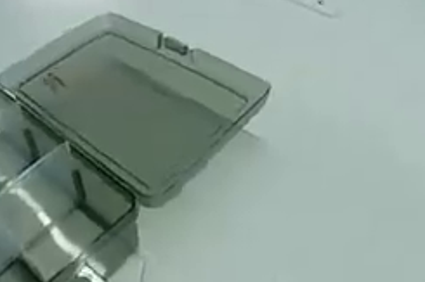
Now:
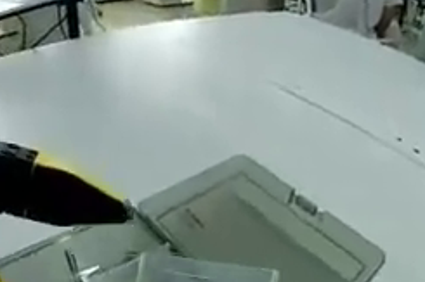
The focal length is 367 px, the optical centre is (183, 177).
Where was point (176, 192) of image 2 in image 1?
[37, 59]
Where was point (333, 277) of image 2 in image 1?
[215, 119]
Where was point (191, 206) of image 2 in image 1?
[54, 70]
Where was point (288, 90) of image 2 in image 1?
out of view
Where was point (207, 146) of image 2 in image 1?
[86, 20]
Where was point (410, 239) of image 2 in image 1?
[314, 82]
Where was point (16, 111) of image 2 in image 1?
out of view
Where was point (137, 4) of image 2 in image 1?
out of view
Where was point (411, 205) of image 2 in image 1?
[316, 50]
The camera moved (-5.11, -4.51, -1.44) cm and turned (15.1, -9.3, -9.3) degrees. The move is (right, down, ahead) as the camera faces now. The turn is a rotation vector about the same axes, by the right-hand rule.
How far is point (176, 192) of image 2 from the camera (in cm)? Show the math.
In image 1: (37, 59)
Lens distortion: too large to triangulate
Depth by eye ≈ 30.3 cm
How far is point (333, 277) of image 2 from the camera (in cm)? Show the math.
In image 1: (215, 119)
Lens distortion: too large to triangulate
Depth by eye ≈ 23.7 cm
